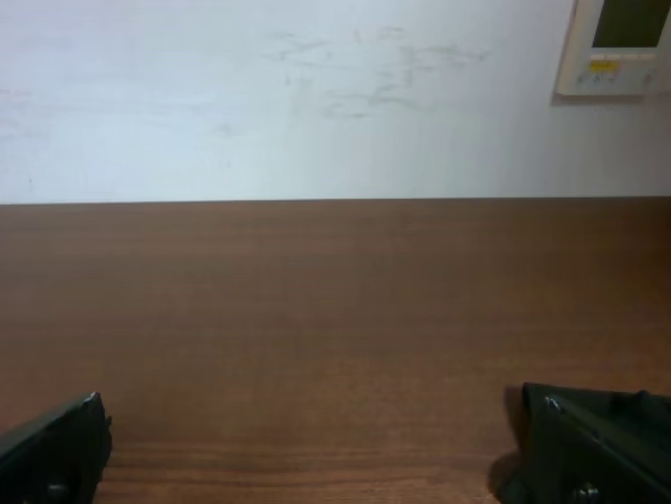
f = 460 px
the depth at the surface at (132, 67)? 528 millimeters.
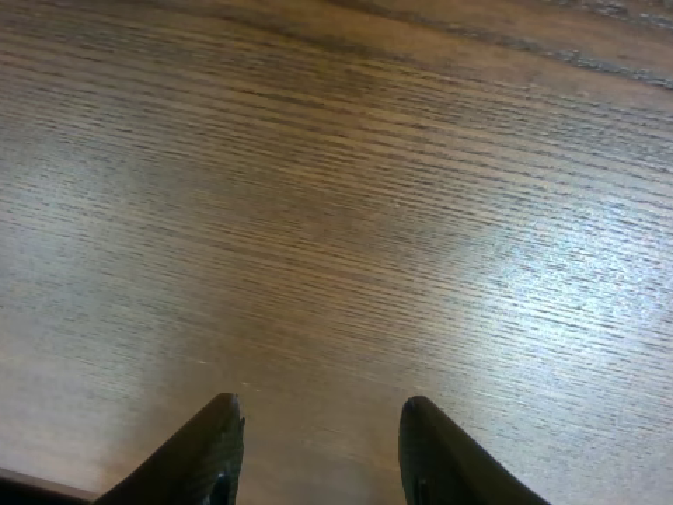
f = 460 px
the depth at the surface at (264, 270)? 153 millimeters.
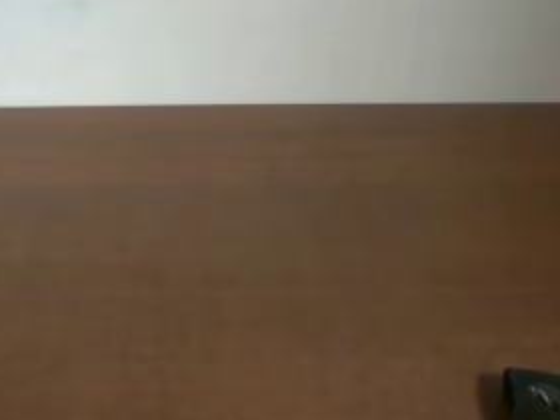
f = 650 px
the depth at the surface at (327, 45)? 612 millimeters.
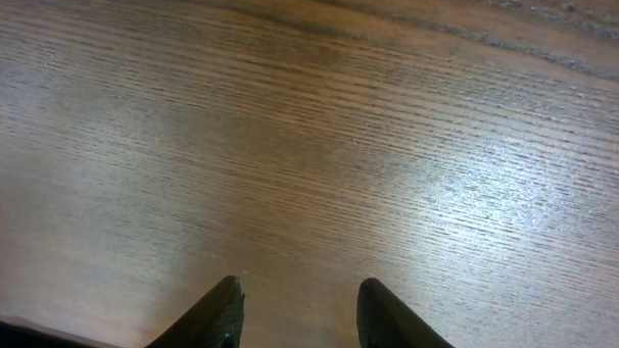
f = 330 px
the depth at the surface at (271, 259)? 182 millimeters.
